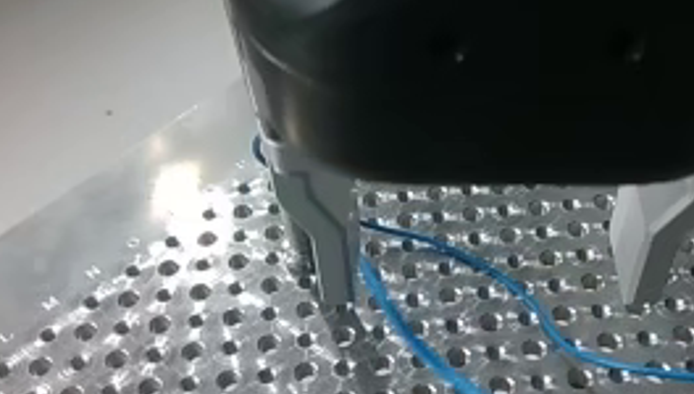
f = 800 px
[request] Which is further off, the surface at <153, 27> or the surface at <190, 135>?
[reply] the surface at <153, 27>
[request] What's the range from the camera to the surface at <67, 392>? Use millimeters.
[reply] 304 millimetres
[request] Find the distance between the surface at <206, 43> and the surface at <153, 27>. Use millimeters.
[reply] 36 millimetres
[request] I want to know how far the surface at <59, 242> is from the camera. Use millimeters.
[reply] 356 millimetres
[request] Estimate how far from the lens the surface at <206, 43> is. Use millimeters.
[reply] 456 millimetres
